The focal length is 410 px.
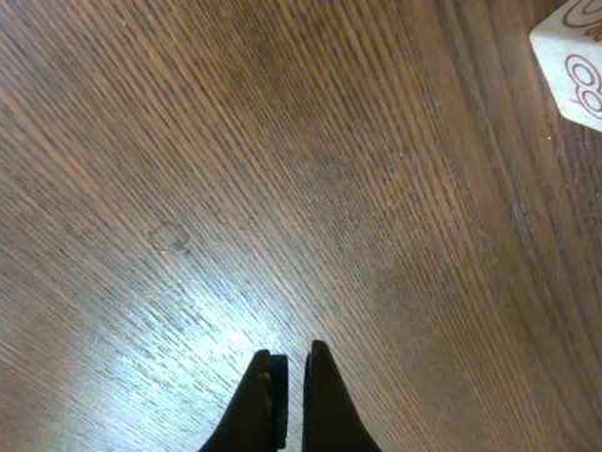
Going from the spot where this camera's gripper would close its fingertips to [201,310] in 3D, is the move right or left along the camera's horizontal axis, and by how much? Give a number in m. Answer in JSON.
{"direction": "left", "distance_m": 0.030}

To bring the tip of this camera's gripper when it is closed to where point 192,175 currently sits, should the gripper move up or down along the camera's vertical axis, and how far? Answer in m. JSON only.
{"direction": "up", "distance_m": 0.049}

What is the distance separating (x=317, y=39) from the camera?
10.5cm

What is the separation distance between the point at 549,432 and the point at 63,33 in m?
0.262

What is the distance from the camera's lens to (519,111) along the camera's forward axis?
0.400 ft

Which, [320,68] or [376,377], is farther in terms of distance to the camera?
[376,377]

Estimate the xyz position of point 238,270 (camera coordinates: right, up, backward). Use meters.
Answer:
(-0.021, -0.015, -0.137)

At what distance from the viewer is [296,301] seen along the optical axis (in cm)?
14.7

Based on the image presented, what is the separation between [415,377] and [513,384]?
48 millimetres

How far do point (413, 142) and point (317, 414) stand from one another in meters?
0.083

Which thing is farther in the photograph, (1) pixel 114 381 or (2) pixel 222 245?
(1) pixel 114 381

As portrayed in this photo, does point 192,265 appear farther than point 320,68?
Yes

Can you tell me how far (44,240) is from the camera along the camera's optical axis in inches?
4.82

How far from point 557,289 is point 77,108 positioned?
0.577 feet

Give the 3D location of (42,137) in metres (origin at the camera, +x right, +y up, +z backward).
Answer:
(-0.071, 0.024, -0.107)

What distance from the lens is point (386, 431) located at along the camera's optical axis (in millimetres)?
193

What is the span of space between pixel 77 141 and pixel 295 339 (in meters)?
0.101

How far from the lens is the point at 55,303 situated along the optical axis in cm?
13.4

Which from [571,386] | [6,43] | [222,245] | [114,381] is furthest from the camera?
[571,386]

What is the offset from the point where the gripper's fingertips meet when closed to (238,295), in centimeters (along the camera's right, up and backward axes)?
(-1.6, 0.9, -4.8)

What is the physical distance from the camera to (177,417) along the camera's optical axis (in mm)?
171

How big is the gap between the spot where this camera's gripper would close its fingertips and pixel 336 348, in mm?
71

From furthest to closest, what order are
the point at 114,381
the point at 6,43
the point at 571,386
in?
1. the point at 571,386
2. the point at 114,381
3. the point at 6,43

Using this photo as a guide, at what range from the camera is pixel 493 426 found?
201 mm

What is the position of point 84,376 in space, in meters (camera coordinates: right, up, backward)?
(-0.084, -0.058, -0.153)

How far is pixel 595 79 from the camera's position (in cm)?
9.8

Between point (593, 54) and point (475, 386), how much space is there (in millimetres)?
143
